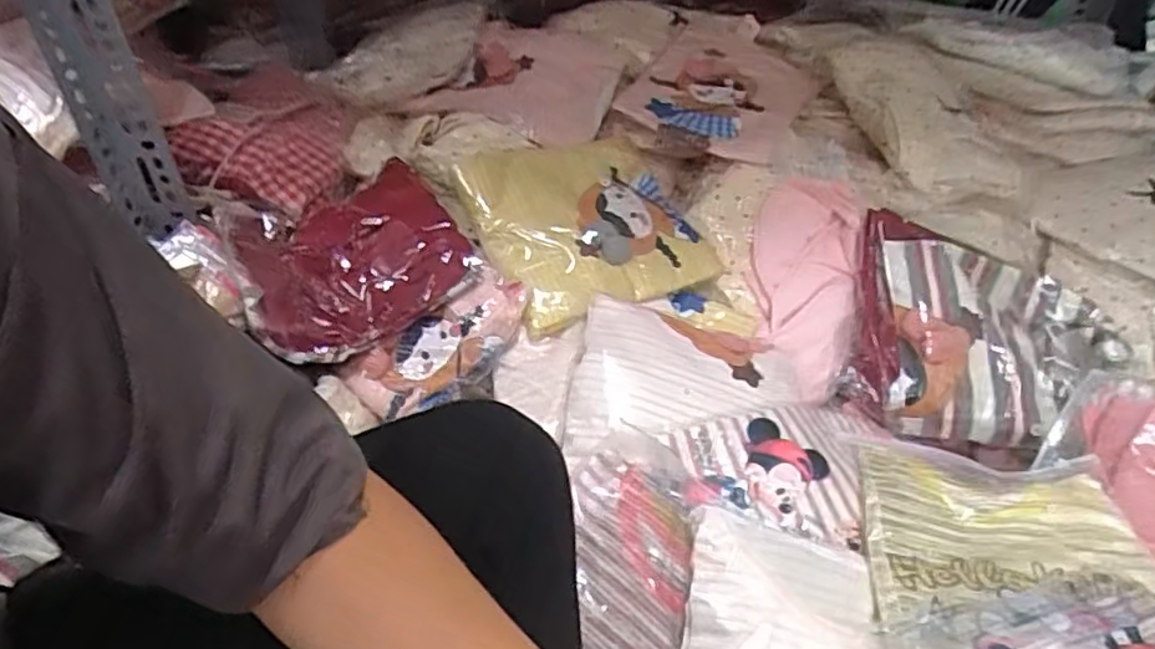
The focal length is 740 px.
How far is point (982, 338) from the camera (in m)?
0.75
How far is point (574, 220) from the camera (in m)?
0.82
